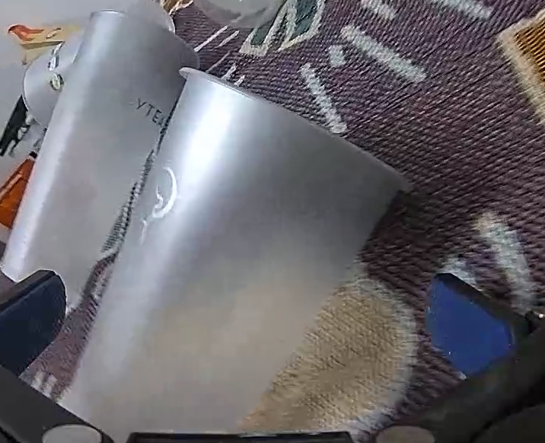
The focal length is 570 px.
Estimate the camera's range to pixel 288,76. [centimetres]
about 30.4cm

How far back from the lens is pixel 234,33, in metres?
about 0.382m

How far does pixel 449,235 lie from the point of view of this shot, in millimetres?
about 180mm

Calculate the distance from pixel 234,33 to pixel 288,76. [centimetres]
about 10.0cm

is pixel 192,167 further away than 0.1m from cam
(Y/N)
Y

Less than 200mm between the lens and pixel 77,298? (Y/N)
N

